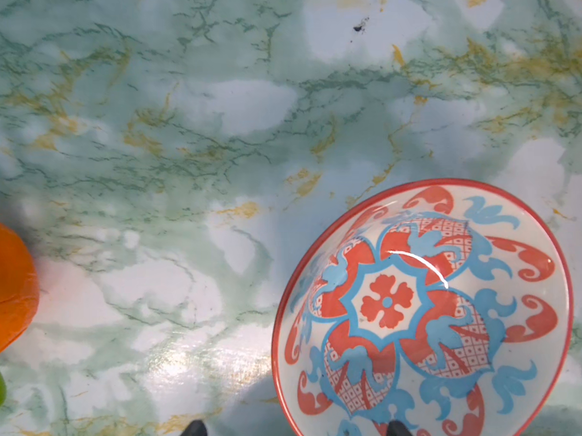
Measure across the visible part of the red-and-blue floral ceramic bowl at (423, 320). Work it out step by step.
Real size ≈ 12.3 cm
Opposite edges: (272, 346), (571, 313)
Size in pixels = √((571 - 272)² + (346 - 313)²) = 301 px
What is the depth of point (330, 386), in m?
0.158
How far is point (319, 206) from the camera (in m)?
0.168
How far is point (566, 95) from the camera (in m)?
0.168
